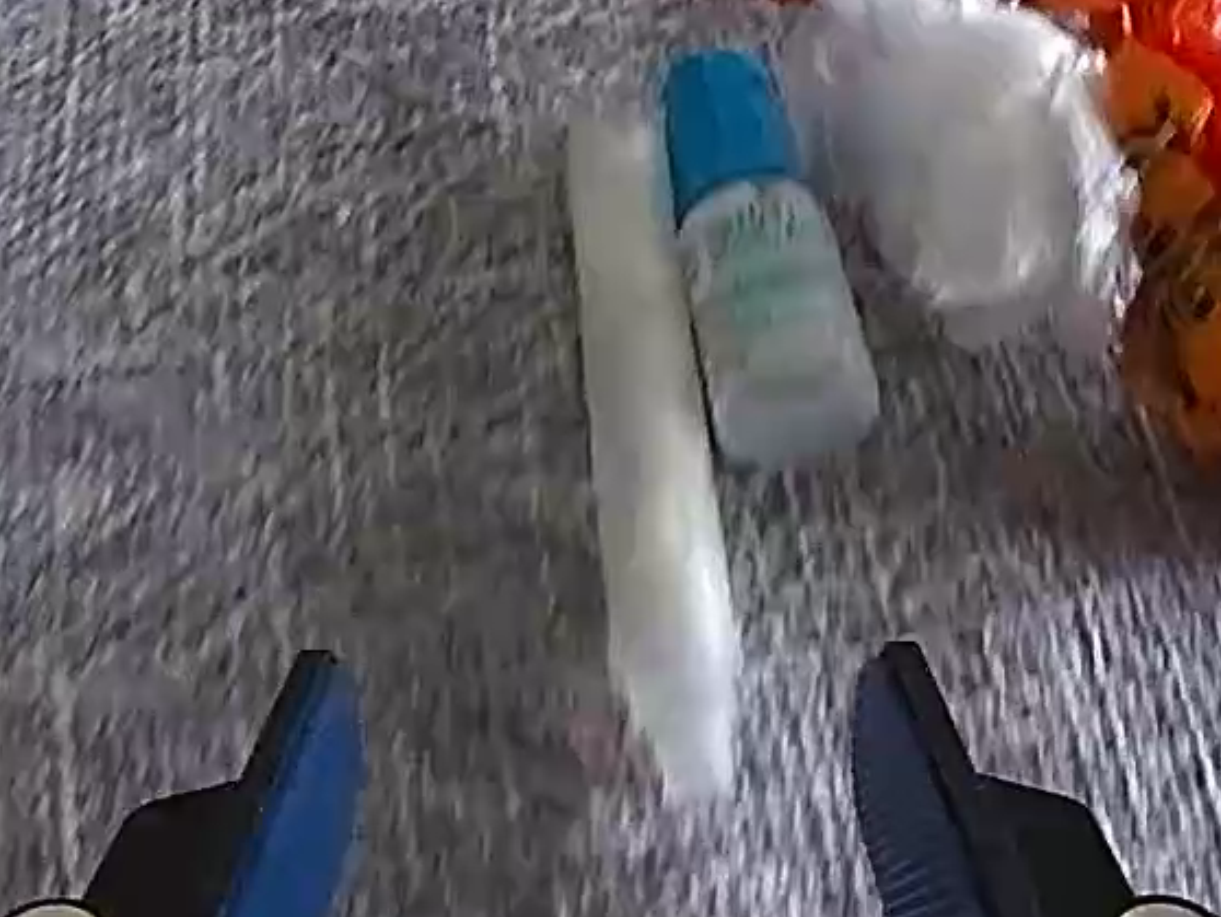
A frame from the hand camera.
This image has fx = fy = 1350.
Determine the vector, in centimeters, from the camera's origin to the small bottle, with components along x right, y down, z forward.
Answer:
(1.7, -0.6, 15.6)
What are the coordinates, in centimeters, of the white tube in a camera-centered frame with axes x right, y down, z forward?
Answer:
(0.4, 1.4, 14.9)
